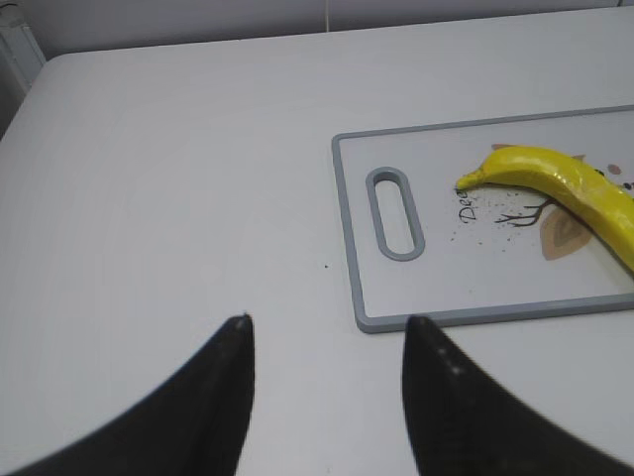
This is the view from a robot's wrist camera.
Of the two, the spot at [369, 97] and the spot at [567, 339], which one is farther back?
the spot at [369, 97]
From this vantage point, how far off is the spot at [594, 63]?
58 centimetres
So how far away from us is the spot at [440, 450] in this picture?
9 centimetres
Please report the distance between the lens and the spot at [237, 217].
46 centimetres
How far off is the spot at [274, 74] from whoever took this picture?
62 centimetres
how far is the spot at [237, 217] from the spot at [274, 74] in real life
24 centimetres
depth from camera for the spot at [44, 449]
34 centimetres
